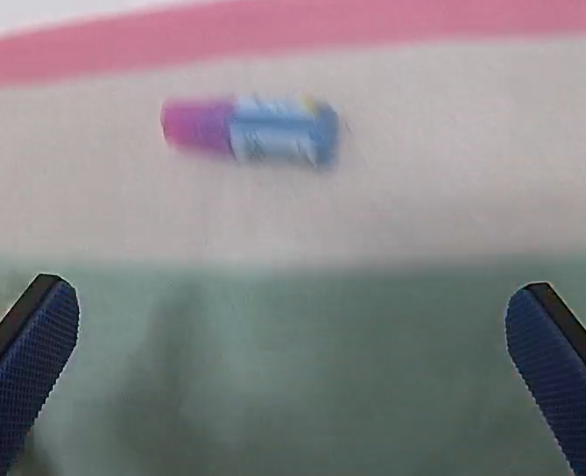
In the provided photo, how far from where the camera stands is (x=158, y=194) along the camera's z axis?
19.9 centimetres

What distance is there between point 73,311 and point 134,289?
0.070 metres

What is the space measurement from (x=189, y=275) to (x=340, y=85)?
0.291 ft

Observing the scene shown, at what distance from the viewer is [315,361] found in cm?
16.7

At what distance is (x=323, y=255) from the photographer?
178 millimetres

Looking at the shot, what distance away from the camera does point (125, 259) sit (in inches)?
7.60

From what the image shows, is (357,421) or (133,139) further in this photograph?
(133,139)

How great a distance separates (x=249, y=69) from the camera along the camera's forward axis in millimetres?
209

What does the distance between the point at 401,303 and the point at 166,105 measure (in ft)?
0.398

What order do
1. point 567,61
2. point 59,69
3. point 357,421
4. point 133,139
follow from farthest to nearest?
point 59,69
point 133,139
point 567,61
point 357,421

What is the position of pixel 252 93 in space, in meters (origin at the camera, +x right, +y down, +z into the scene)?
(-0.016, -0.055, 0.204)

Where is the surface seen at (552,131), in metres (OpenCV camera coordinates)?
(0.091, -0.034, 0.172)

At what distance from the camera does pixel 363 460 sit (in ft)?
0.504

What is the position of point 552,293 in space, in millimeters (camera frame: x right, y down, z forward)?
(55, 14, 108)

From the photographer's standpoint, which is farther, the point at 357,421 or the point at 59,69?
the point at 59,69

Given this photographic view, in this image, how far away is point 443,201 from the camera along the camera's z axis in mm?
174

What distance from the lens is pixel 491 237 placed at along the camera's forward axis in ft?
0.547

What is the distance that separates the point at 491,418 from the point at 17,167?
0.693ft

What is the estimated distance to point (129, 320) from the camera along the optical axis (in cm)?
18.4

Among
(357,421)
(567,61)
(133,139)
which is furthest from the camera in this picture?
(133,139)

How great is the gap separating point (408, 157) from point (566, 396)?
0.109 m

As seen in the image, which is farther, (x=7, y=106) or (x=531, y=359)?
(x=7, y=106)

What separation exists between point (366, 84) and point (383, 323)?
0.288 ft
